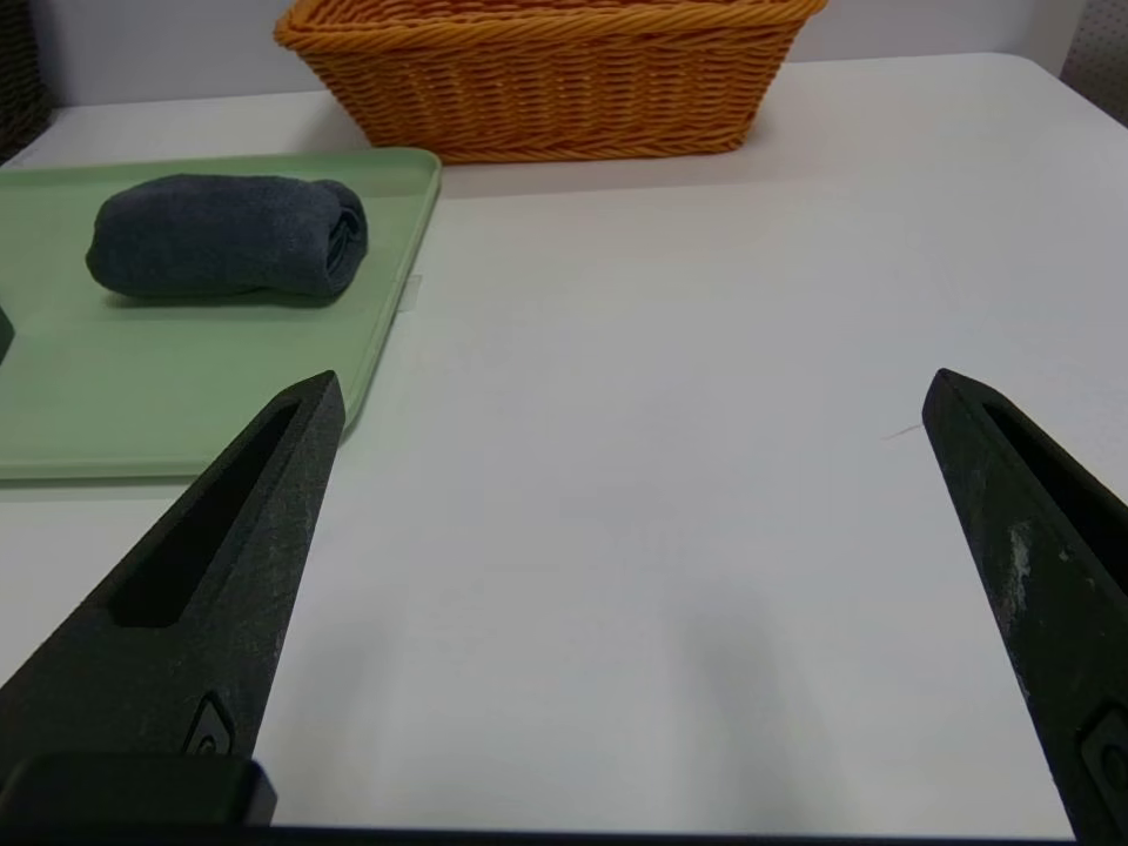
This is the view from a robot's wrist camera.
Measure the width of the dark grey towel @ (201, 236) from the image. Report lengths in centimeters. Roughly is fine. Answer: 5 centimeters
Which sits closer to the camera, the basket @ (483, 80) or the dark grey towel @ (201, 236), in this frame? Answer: The dark grey towel
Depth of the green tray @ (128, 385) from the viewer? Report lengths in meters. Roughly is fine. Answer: 0.31 meters
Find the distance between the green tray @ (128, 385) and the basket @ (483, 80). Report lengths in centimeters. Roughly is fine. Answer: 24 centimeters
